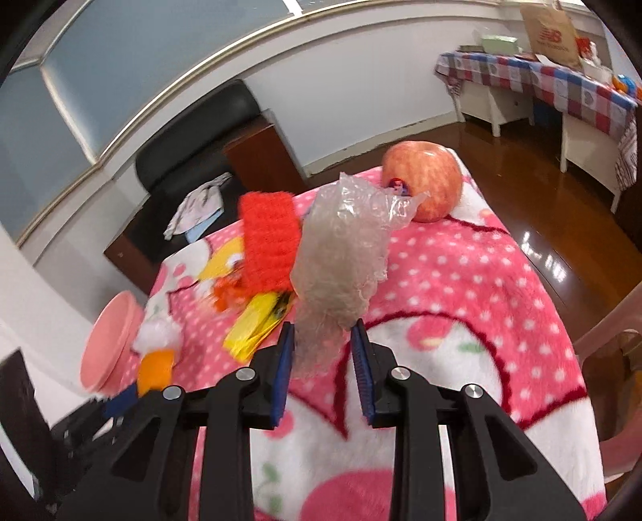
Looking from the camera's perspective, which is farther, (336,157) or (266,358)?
(336,157)

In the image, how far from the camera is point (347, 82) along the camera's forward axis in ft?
3.847

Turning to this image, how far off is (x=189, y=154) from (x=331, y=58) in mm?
970

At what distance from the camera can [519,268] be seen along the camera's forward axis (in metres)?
0.144

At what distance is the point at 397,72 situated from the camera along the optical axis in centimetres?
114.3

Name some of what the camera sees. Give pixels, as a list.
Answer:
- crumpled clear plastic wrap [341, 257]

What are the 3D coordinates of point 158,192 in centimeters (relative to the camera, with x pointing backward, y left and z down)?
(-105.6, 86.3, -37.6)

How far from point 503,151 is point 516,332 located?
1.447m

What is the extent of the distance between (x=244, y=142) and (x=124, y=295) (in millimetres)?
546

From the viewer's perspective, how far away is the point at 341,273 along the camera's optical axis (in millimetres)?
98

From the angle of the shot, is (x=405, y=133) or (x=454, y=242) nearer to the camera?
(x=454, y=242)

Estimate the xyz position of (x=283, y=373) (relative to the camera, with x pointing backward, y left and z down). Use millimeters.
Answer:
(-84, 14, 40)

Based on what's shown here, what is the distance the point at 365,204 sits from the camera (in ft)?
0.292

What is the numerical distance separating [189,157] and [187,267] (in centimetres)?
105.6

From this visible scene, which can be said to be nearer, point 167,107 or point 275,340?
point 275,340

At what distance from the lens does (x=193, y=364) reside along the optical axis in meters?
0.230

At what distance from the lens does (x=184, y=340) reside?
26.2cm

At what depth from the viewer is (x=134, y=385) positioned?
0.516 feet
